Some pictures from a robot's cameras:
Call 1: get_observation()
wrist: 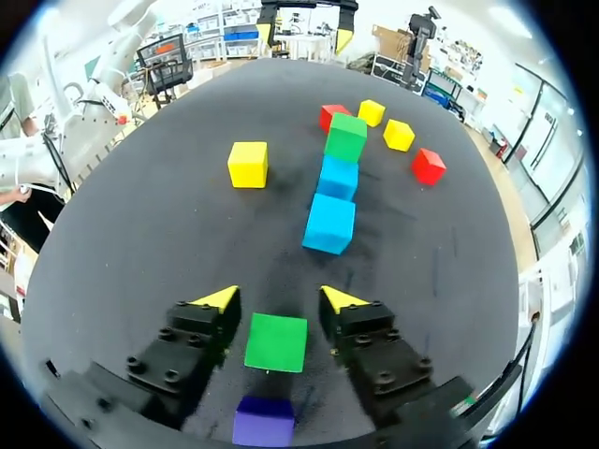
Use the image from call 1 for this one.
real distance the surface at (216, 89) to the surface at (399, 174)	36.9 centimeters
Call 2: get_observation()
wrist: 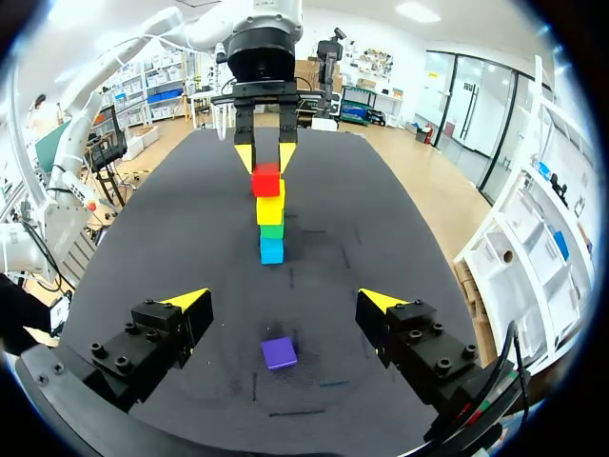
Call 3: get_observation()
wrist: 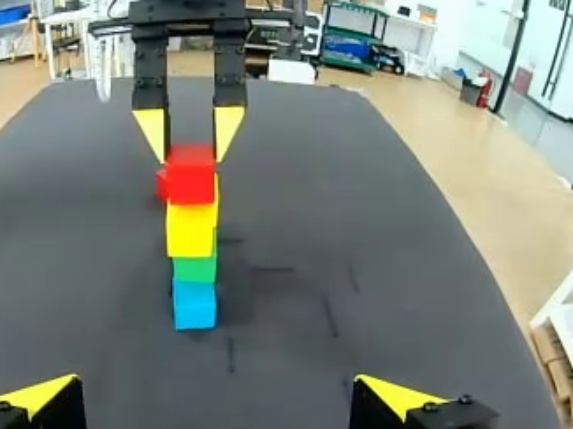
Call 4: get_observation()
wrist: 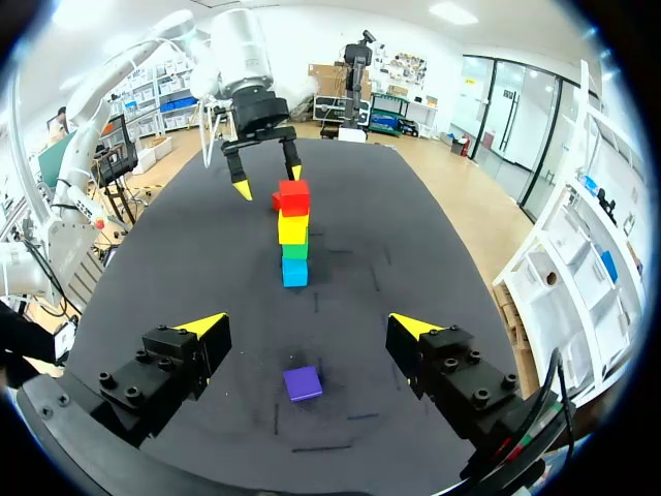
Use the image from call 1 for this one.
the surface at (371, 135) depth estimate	24.2 centimeters
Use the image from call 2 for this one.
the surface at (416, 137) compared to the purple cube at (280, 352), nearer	the purple cube at (280, 352)
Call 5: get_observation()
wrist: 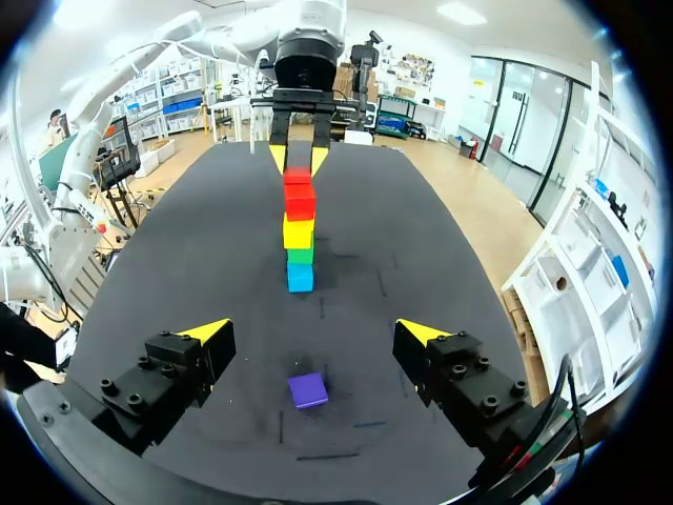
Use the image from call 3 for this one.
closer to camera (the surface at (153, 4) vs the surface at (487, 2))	the surface at (153, 4)
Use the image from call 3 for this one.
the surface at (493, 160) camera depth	276.7 centimeters
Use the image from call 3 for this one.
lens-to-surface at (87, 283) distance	27.9 centimeters
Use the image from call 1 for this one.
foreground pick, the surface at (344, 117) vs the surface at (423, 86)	the surface at (344, 117)
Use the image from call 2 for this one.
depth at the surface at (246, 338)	20.1 centimeters
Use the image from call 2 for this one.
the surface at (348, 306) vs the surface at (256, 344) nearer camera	the surface at (256, 344)
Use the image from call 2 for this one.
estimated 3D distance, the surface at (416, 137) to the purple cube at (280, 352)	497.1 centimeters
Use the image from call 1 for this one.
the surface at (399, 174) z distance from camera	20.0 centimeters
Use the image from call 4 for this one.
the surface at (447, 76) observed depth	318.1 centimeters
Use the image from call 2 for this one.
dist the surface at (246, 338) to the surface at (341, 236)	21.6 centimeters
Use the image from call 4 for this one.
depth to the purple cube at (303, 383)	16.7 centimeters
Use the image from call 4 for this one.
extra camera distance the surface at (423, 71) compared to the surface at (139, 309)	296.1 centimeters
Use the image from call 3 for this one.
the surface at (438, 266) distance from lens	37.6 centimeters
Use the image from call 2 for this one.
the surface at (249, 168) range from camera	22.3 centimeters
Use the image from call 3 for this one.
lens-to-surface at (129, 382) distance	22.0 centimeters
